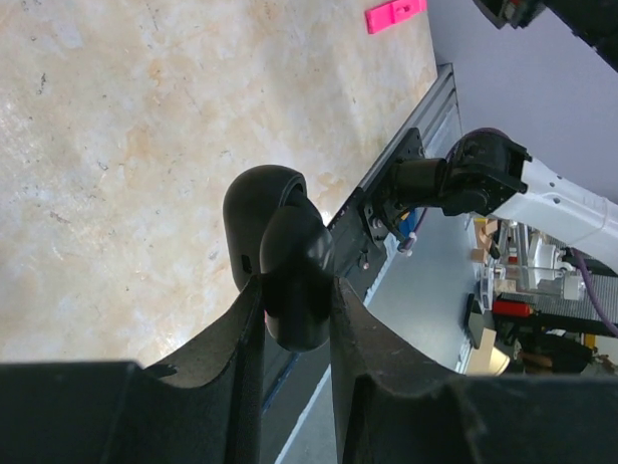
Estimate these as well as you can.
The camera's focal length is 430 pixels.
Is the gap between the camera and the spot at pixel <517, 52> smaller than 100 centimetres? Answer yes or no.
Yes.
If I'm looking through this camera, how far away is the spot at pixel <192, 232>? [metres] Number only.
0.307
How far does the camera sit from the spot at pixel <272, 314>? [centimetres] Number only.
13.8
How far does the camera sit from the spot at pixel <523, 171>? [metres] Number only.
0.478
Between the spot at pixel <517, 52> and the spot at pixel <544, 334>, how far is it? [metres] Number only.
5.372
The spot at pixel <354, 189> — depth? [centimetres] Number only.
50.1
